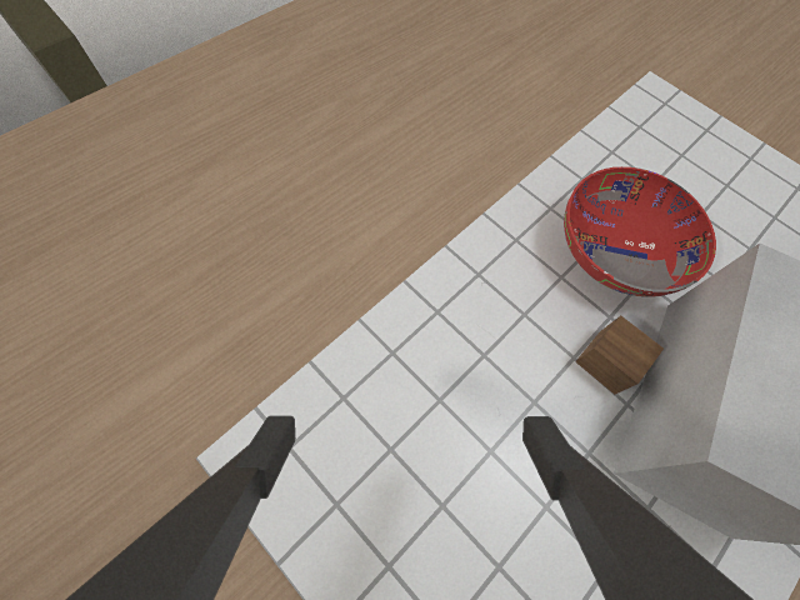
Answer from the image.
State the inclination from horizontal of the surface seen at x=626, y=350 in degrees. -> 0
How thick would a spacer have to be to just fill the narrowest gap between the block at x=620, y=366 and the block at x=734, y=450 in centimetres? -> 0.5
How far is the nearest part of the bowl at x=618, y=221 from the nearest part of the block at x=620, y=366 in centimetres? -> 1.5
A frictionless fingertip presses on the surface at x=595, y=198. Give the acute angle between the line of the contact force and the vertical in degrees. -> 50
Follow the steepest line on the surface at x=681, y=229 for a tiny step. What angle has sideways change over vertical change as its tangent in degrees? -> 34
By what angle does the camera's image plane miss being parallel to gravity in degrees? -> 65
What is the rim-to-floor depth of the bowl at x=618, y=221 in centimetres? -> 2.7
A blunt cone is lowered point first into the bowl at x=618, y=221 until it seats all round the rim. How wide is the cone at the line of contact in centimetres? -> 8.1
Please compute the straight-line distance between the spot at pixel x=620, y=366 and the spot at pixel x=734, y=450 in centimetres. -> 6.5
